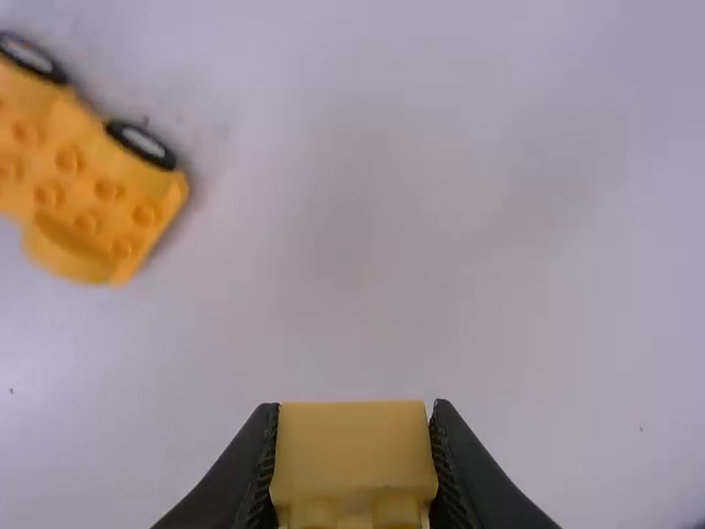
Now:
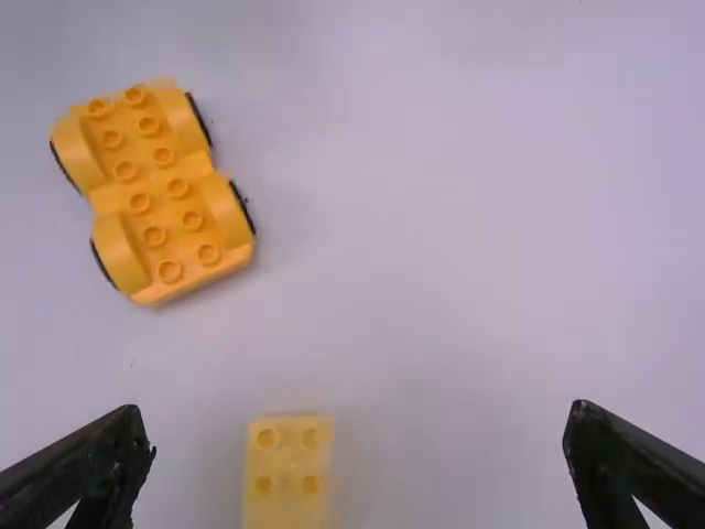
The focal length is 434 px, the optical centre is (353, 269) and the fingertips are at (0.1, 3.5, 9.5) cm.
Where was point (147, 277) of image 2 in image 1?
[108, 264]
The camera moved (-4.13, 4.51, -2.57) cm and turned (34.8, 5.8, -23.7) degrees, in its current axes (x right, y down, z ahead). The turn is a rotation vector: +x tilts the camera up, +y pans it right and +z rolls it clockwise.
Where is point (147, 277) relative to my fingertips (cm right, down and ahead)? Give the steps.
In image 1: (108, 264)
Lens distortion: small
Without the rotation = (108, 264) rotated by (-34.8, -5.8, 23.7) degrees = (-20, 421)
Shift in x = -20 - 147 = -167 px
Pixels from centre = -20 - 353 = -373 px
Depth = (focal length * move right - pixels from centre * move ahead) / shift = (434 * (-4.13) - (-373) * (-2.57)) / (-167) = (-1792.42 - 958.61) / (-167) = -2751.03 / (-167) = 16.5 cm
Right of the camera = (x - centre x) * depth / focal length = (147 - 353) * 16.5 / 434 = -7.8 cm
Down from the camera = (y - centre y) * depth / focal length = (277 - 269) * 16.5 / 434 = 0.3 cm
Offset = (right, down, depth) - fingertips = (-7.8, 0.3, 16.5) - (0.1, 3.5, 9.5) = (-7.9, -3.2, 7.0) cm
Between the fingers? no
